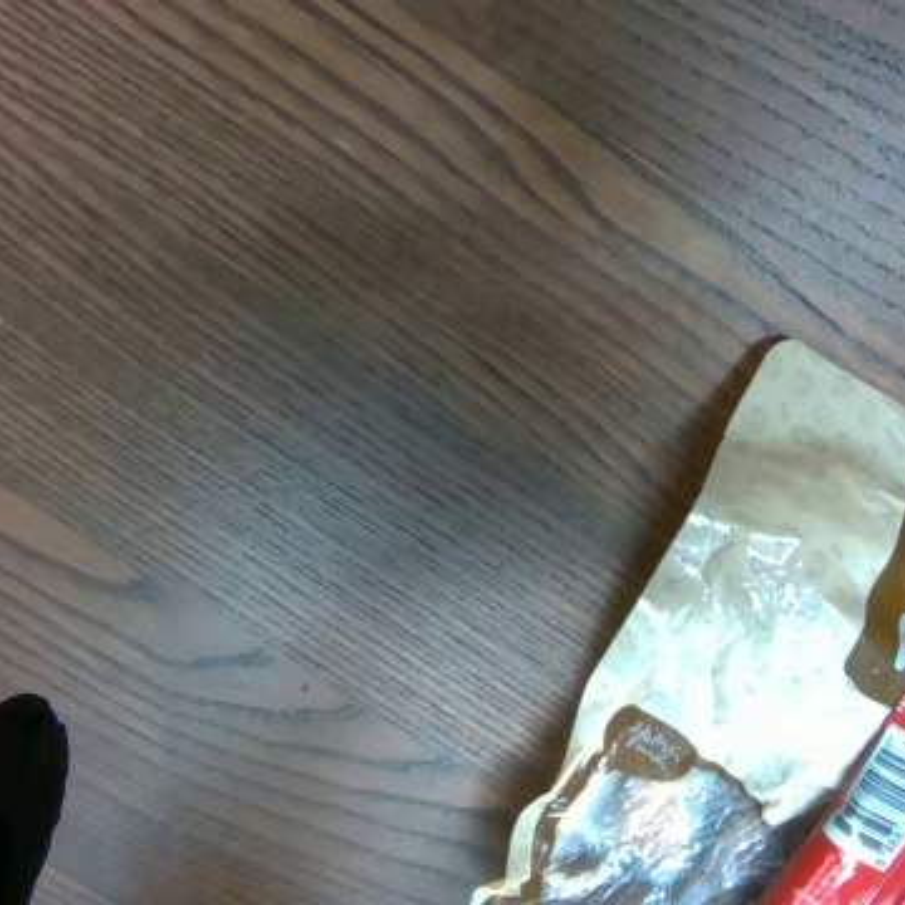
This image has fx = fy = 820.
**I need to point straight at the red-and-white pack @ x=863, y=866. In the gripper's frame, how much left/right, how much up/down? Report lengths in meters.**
0.089 to the right, 0.096 down

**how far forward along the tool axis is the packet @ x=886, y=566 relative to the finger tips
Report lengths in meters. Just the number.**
0.089

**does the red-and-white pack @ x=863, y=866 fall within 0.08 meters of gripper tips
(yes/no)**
no

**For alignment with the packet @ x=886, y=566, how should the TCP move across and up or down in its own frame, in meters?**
0.095 to the right, 0.035 down

